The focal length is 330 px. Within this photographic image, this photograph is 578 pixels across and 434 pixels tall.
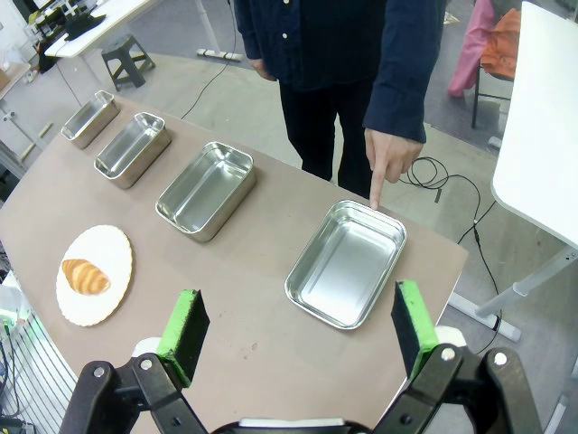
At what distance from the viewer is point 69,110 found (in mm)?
2523

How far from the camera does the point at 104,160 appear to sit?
69.8 centimetres

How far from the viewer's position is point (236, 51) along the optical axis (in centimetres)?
238.1

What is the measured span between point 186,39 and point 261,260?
10.053 feet

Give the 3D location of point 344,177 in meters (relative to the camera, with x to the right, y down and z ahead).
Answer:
(0.219, -0.182, 1.275)

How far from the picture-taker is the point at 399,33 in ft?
1.279

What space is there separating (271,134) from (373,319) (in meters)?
1.610

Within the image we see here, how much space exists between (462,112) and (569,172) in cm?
144.8

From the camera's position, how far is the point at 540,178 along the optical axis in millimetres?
525

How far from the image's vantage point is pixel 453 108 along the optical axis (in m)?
1.779

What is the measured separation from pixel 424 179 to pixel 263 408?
146.5 centimetres

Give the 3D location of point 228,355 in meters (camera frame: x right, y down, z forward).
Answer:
(-0.097, 0.208, 0.477)

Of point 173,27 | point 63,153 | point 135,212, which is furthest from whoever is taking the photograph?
point 173,27

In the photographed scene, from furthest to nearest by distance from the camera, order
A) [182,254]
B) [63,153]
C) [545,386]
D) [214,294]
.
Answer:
[545,386]
[63,153]
[182,254]
[214,294]

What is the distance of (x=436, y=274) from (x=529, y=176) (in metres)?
0.312

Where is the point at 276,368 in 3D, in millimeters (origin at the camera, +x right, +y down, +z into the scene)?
(-19, 218, 456)

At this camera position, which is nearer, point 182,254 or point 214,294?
point 214,294

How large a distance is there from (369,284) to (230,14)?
3.231m

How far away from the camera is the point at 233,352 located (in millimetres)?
479

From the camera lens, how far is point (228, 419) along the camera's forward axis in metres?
0.428

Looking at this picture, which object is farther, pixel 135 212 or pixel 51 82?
pixel 51 82

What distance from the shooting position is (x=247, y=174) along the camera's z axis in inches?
22.52

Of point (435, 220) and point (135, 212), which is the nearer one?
point (135, 212)
